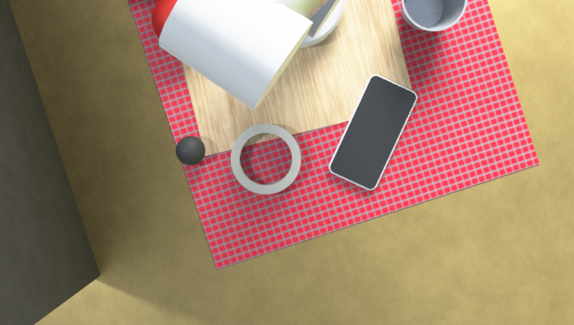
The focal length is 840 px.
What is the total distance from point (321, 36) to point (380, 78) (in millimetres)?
106

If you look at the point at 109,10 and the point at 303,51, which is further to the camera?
the point at 109,10

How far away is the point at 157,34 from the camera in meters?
1.175

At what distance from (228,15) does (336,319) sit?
1.239 m

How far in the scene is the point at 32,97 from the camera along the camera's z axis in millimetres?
1821

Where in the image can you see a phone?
(372, 132)

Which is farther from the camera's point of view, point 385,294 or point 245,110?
point 385,294

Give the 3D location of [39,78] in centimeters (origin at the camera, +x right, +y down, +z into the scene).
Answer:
(-55.9, -19.0, 189.2)

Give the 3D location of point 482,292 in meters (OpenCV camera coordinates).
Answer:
(0.447, 0.296, 1.911)

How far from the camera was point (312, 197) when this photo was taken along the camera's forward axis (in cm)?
123.7

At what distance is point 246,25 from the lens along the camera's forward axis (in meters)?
0.787

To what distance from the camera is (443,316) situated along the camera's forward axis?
1911mm

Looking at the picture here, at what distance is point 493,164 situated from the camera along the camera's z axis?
1238 mm

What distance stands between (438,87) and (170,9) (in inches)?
15.95

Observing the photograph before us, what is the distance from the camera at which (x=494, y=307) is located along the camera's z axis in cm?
191.2

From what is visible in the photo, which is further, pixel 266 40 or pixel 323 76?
pixel 323 76

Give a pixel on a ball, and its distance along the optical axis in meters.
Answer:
[190,150], 1.190 meters

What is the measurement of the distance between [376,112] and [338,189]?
0.126 metres

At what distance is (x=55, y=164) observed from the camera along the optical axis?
1829 millimetres
